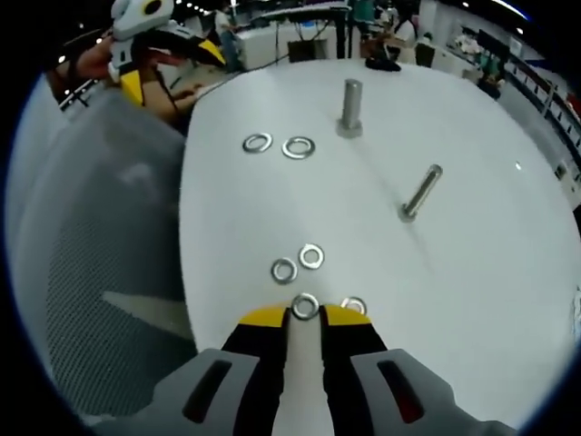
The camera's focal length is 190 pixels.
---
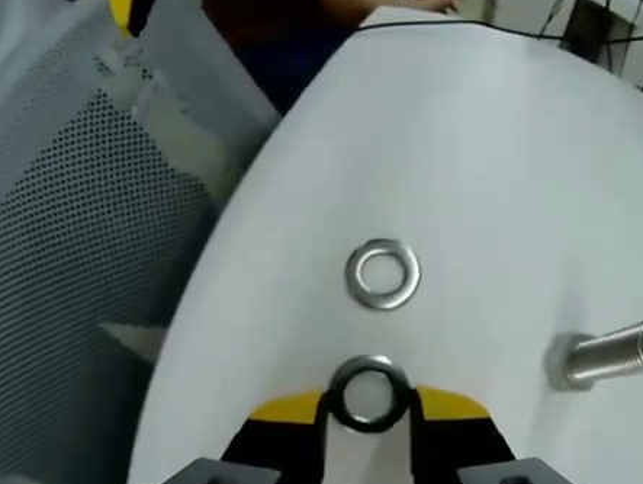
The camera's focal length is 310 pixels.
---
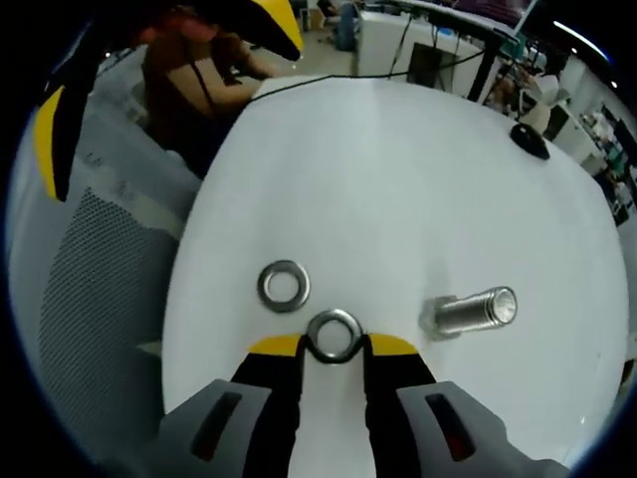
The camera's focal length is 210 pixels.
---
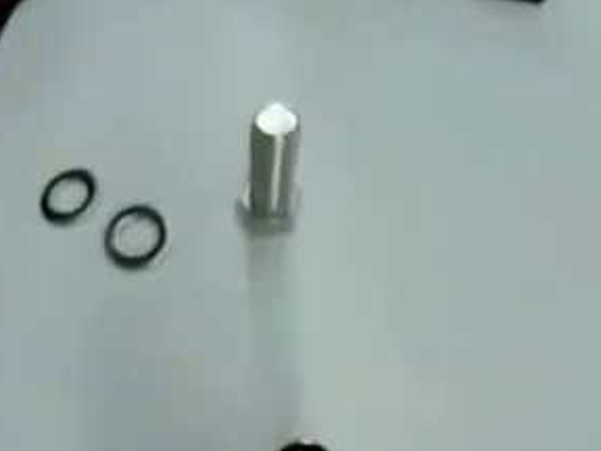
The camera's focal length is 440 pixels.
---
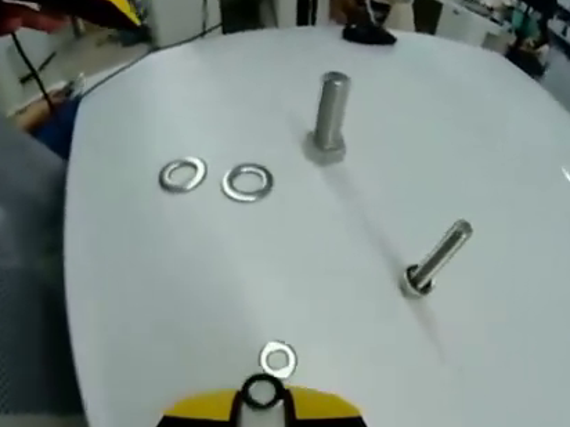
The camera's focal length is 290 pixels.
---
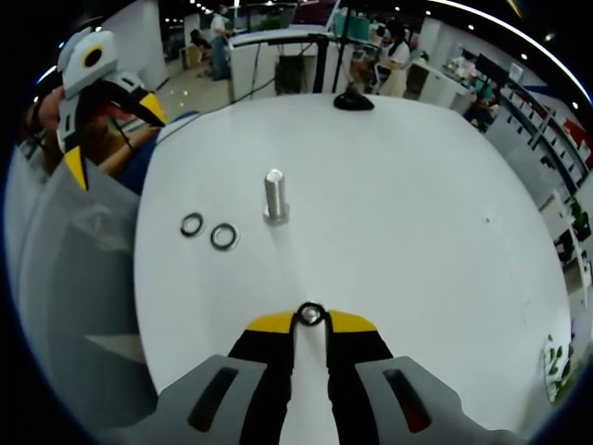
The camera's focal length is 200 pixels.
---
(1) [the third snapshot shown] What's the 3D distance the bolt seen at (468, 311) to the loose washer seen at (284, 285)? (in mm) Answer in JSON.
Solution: {"answer_mm": 112}
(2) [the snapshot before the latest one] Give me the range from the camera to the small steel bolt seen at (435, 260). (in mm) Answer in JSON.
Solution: {"answer_mm": 134}
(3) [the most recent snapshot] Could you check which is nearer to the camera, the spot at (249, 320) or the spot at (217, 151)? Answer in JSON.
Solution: {"answer": "spot at (249, 320)"}
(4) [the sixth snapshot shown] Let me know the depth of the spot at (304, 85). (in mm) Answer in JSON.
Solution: {"answer_mm": 1856}
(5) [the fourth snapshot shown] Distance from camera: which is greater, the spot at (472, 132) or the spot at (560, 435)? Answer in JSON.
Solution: {"answer": "spot at (472, 132)"}
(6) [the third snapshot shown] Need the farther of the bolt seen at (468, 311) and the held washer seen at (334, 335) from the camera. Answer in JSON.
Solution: {"answer": "held washer"}
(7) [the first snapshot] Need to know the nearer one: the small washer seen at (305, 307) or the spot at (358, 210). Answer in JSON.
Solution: {"answer": "small washer seen at (305, 307)"}
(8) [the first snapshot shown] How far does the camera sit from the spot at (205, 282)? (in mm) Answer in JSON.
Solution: {"answer_mm": 138}
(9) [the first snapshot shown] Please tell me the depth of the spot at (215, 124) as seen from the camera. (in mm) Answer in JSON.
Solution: {"answer_mm": 247}
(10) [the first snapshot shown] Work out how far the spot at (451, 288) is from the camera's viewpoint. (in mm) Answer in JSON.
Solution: {"answer_mm": 115}
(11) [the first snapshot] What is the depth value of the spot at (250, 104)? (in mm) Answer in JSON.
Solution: {"answer_mm": 268}
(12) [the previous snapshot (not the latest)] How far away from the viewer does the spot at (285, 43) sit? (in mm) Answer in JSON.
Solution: {"answer_mm": 405}
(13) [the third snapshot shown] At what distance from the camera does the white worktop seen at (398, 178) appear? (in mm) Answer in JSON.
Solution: {"answer_mm": 171}
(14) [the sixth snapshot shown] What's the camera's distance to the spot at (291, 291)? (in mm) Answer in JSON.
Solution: {"answer_mm": 191}
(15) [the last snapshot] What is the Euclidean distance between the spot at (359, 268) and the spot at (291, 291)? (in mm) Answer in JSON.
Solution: {"answer_mm": 79}
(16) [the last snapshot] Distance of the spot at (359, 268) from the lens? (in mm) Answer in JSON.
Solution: {"answer_mm": 208}
